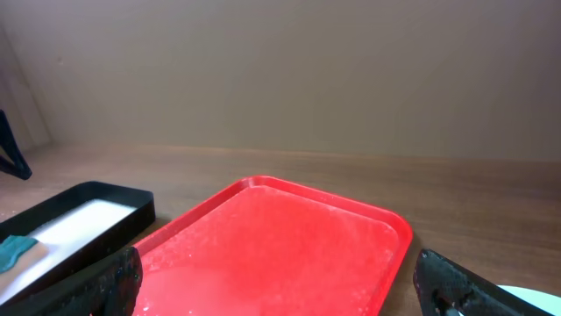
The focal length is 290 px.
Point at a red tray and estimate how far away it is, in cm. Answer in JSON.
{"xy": [283, 249], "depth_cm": 36.5}
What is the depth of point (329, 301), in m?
0.291
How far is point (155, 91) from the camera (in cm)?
71.8
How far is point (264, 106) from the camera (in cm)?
64.4
